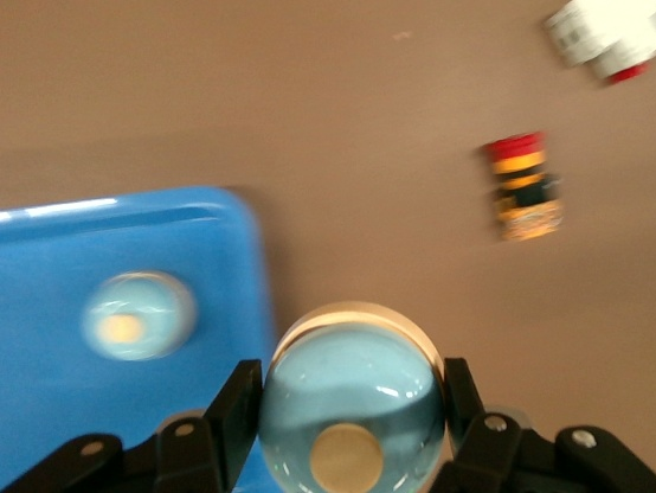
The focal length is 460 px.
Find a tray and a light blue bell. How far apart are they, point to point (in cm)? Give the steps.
Tray: pixel (213, 268), depth ≈ 34.6 cm
Light blue bell: pixel (351, 396), depth ≈ 12.8 cm
Gap in the image plane ≈ 11.9 cm
Depth gap = 34.6 - 12.8 = 21.8 cm
Distance = sqrt(gap in the image plane^2 + depth gap^2) = sqrt(11.9^2 + 21.8^2) = 24.8 cm
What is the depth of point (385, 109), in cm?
35.6
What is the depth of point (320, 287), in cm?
35.8
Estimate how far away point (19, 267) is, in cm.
33.2
